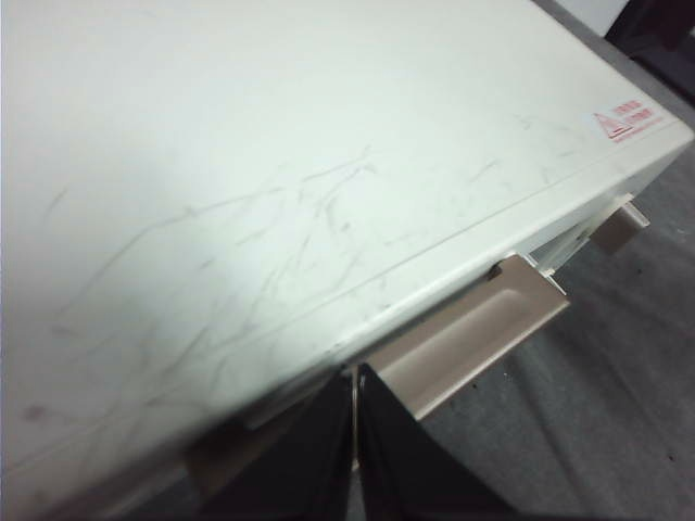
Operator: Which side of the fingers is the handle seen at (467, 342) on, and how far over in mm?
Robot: Right: 35 mm.
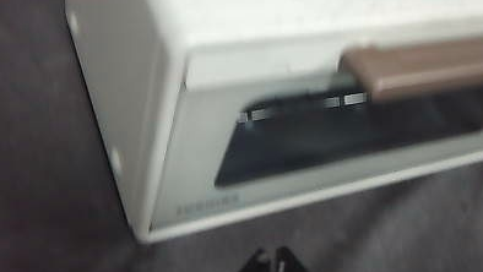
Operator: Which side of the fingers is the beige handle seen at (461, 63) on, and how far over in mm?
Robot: Right: 87 mm.
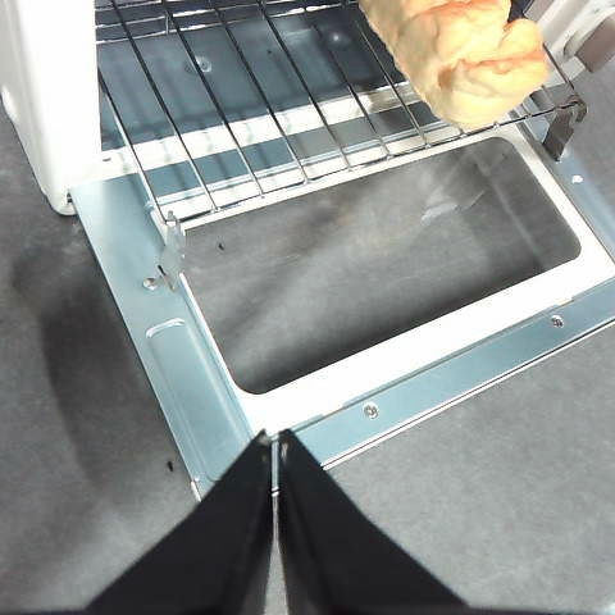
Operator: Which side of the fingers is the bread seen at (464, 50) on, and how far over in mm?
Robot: Right: 86 mm.
